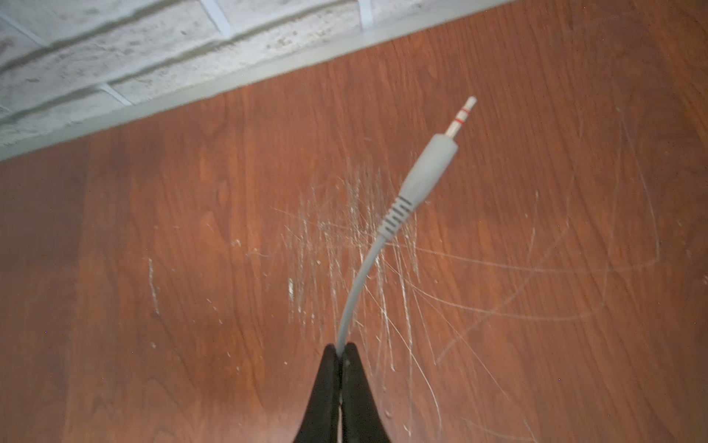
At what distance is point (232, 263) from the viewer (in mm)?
229

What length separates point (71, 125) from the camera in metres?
0.343

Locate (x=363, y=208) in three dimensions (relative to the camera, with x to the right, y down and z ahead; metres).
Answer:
(0.021, -0.006, 0.211)

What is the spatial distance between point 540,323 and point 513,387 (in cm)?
4.3

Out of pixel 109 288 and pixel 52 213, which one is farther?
pixel 52 213

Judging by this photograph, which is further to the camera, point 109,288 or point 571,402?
point 109,288

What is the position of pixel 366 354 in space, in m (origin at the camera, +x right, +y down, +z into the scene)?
(0.021, 0.099, 0.189)

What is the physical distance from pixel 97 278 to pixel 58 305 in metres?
0.055

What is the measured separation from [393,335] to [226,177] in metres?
0.205

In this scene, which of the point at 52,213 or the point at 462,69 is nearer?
the point at 462,69

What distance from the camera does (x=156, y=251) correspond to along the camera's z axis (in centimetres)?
25.0

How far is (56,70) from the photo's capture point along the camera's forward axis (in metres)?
0.271

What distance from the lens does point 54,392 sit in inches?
9.65

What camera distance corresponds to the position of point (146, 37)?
252 mm

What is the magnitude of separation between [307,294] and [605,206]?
22.6 centimetres

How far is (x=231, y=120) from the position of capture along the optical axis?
26.1cm

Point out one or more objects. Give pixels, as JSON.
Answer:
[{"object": "white cable", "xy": [356, 292]}, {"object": "plug", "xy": [432, 161]}]

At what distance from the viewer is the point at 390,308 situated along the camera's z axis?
0.628 ft
